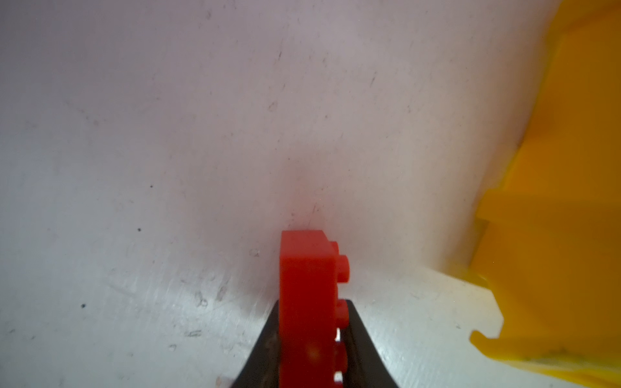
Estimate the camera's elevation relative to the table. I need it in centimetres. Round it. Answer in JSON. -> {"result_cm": 10}
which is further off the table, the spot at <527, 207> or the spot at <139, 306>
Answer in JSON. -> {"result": "spot at <527, 207>"}
